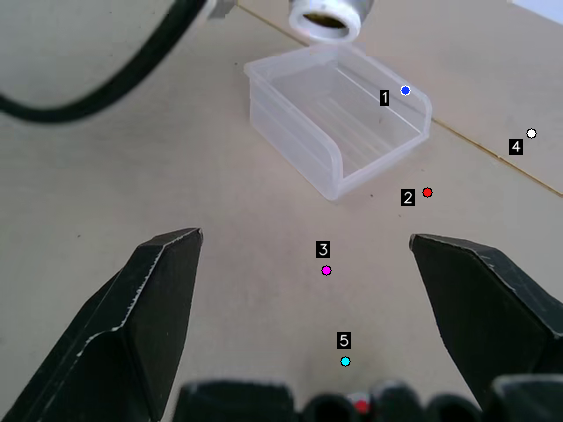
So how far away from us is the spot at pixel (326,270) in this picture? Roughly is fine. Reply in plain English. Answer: The spot at pixel (326,270) is at a depth of 194 mm.
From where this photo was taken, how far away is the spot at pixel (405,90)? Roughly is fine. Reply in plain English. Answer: The spot at pixel (405,90) sits 249 mm from the camera.
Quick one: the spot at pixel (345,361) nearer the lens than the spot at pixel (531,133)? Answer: Yes.
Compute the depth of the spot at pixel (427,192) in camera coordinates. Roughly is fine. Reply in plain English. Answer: Looking through the camera, the spot at pixel (427,192) is about 245 mm away.
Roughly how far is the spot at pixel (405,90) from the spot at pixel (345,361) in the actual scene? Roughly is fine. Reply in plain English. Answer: Measured point to point, the spot at pixel (405,90) and the spot at pixel (345,361) are 189 mm apart.
